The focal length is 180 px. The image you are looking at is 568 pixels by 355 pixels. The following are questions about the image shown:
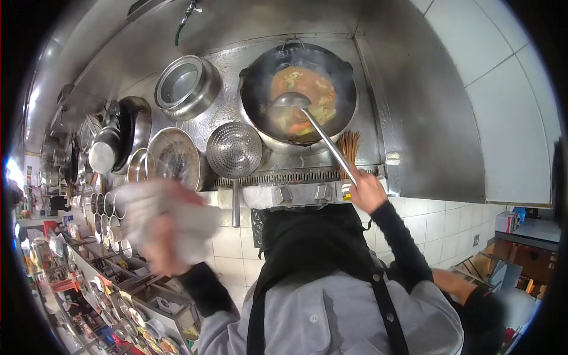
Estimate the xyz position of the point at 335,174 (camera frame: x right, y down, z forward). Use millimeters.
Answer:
(214, -34, 808)

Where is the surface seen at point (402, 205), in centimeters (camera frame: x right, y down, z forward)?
(108.4, 21.9, 149.0)

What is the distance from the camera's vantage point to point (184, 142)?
23.86 inches

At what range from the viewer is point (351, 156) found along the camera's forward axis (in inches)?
27.26

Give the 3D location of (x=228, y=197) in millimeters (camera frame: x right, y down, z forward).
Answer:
(-258, 65, 747)

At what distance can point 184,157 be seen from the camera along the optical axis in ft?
2.06

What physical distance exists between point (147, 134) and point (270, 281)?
1.13 meters

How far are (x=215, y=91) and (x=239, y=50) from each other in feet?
1.00

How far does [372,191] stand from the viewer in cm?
38.9

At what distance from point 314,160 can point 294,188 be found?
0.23m

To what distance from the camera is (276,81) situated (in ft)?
2.30

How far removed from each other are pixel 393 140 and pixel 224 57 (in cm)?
101.3

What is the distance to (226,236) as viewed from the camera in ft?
5.15

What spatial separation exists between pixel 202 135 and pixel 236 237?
1.04m

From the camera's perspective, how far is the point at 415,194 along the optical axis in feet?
2.08

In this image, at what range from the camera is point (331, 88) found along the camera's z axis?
0.68m

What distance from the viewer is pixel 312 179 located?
31.73 inches

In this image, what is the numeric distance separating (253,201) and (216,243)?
1.13 metres

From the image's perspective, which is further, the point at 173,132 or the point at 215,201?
the point at 215,201

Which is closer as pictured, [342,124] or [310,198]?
[342,124]

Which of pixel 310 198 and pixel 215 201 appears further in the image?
pixel 215 201
